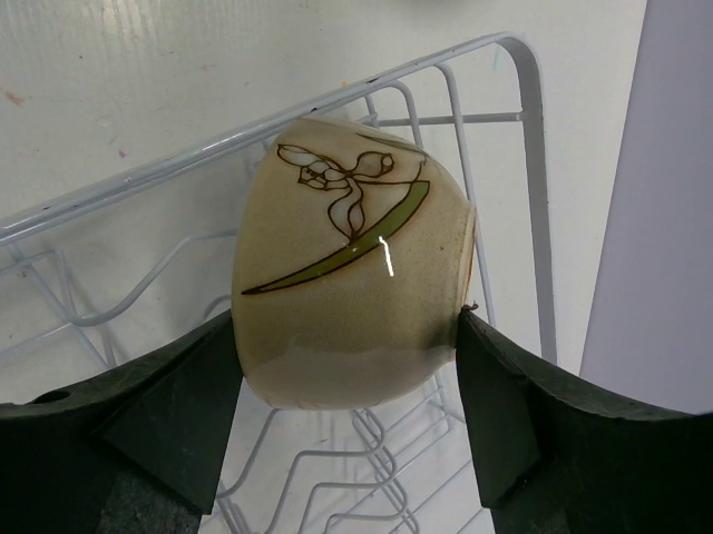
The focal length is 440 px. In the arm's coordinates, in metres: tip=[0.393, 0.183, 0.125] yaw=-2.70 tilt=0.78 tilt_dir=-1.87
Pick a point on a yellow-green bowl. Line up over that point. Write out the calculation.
Yellow-green bowl: pixel (351, 302)
Spot straight below the gripper: (349, 319)
Gap right in the image ≈ -0.009 m
Gap up in the image ≈ 0.014 m
Image right, in the arm's axes = (cos(yaw), sin(yaw)) = (cos(-2.70), sin(-2.70)) = (-0.904, -0.427)
Image up, in the arm's axes = (-sin(yaw), cos(yaw)) = (0.427, -0.904)
Move = gap right * image right + gap up * image up = -0.009 * (-0.904, -0.427) + 0.014 * (0.427, -0.904) = (0.014, -0.009) m
Goal = tip + move = (0.393, 0.183) + (0.014, -0.009) = (0.407, 0.174) m
Distance to move = sqrt(0.014^2 + (-0.009)^2) = 0.017 m
Lined up before moving (within 0.02 m)? 0.017 < 0.02, so yes
